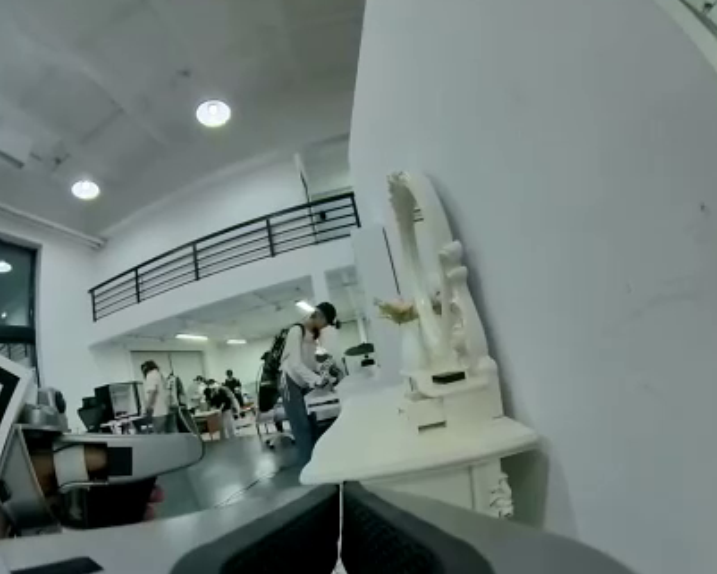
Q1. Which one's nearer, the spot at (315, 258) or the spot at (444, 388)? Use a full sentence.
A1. Of the two, the spot at (315, 258) and the spot at (444, 388), the one nearest the camera is the spot at (444, 388).

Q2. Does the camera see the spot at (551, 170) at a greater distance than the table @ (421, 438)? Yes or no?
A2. No.

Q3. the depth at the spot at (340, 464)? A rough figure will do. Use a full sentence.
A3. The camera depth at the spot at (340, 464) is 0.4 m.

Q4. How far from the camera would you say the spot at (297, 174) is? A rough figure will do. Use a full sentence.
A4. The spot at (297, 174) sits 5.0 m from the camera.

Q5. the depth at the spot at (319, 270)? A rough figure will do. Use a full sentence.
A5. Looking through the camera, the spot at (319, 270) is about 4.4 m away.

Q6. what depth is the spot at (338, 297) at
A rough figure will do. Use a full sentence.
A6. Seen from the camera, the spot at (338, 297) lies at a depth of 4.9 m.

